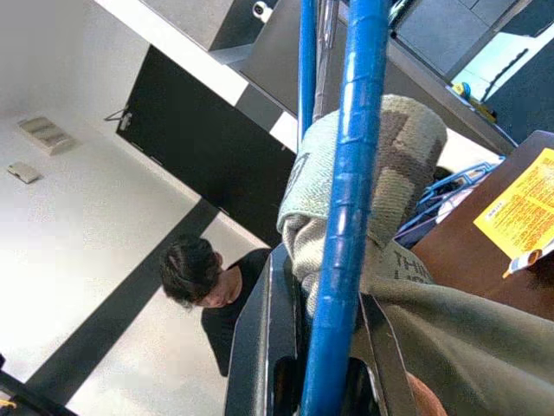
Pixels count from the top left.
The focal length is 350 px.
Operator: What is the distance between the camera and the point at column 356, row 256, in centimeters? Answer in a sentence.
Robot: The point at column 356, row 256 sits 5.8 centimeters from the camera.
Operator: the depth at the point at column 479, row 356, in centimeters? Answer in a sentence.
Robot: In this image, the depth of the point at column 479, row 356 is roughly 12.2 centimeters.
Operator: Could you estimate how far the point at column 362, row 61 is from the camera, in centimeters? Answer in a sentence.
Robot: The range from the camera to the point at column 362, row 61 is 5.6 centimeters.
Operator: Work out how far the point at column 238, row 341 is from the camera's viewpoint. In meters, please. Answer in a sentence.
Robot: In this image, the depth of the point at column 238, row 341 is roughly 0.071 meters.
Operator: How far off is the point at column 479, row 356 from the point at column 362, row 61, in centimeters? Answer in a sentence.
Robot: The direct distance between the point at column 362, row 61 and the point at column 479, row 356 works out to 11.5 centimeters.
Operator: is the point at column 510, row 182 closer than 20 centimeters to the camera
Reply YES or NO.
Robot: NO
